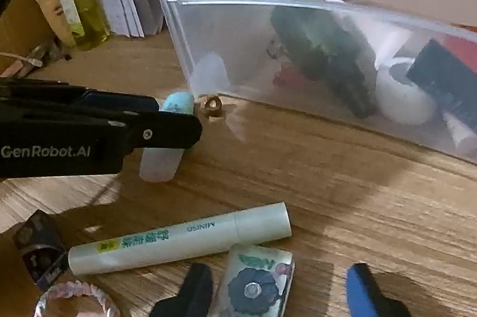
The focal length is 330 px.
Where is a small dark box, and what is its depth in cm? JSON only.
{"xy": [39, 245], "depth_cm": 14.5}
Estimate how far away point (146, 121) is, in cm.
14.1
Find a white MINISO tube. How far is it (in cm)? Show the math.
Pixel: (257, 225)
Opposite edges: (175, 225), (183, 259)
Apparent size = √((183 - 175)² + (259 - 225)²) = 35 px
True size ≈ 1.5 cm
Depth = focal length · true size / apparent size = 330 · 1.5 / 35 = 14.1 cm
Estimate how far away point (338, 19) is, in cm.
13.2
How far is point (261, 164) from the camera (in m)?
0.175
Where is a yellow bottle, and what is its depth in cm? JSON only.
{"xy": [86, 19], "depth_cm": 30.3}
